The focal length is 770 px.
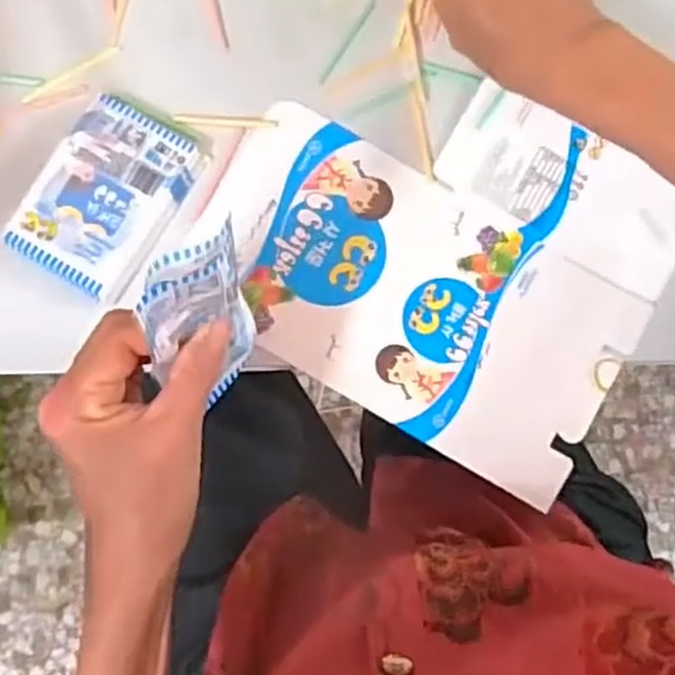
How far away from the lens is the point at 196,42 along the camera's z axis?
461 millimetres

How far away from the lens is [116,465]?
0.321m

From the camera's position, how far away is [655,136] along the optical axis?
0.379 m

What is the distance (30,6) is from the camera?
0.461 meters

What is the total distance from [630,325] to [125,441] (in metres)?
0.298

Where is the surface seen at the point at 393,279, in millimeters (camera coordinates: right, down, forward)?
(33, -35, 454)

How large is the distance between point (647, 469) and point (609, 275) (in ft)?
2.421

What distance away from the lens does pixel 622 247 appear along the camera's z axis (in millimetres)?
463

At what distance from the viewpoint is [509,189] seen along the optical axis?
1.509 feet

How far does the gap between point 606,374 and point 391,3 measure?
0.259m

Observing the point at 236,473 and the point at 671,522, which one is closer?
the point at 236,473

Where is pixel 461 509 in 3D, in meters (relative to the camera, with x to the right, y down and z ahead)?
(0.082, 0.113, 0.508)

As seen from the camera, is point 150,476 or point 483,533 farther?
point 483,533

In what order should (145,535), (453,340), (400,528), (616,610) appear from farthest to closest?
(400,528)
(453,340)
(145,535)
(616,610)

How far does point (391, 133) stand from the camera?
462 millimetres

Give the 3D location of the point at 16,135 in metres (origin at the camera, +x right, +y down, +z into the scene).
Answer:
(-0.188, -0.118, 0.443)

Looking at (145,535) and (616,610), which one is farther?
(145,535)

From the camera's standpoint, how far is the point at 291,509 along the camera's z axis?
0.559 metres

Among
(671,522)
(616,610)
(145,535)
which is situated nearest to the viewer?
(616,610)

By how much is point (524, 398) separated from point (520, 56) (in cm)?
18.9

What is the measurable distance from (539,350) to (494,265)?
0.185 ft

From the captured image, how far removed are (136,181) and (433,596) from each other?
278mm

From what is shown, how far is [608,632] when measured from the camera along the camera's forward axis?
0.291 metres
